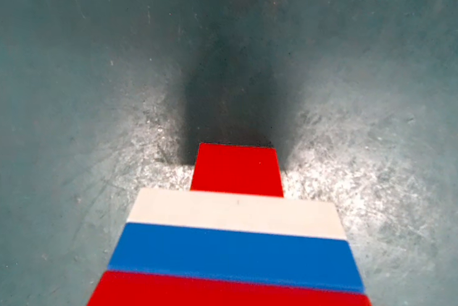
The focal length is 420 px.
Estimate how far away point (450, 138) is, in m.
0.165
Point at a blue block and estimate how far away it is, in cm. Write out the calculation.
Location: (313, 263)
Edge pixels: (116, 246), (356, 266)
Size in the image = √((356 − 116)² + (266 − 246)²) = 241 px
Actual size ≈ 5.6 cm
Distance = focal length × actual size / size in the image = 420 × 5.6 / 241 = 9.8 cm
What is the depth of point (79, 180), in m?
0.179
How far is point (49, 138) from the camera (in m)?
0.174
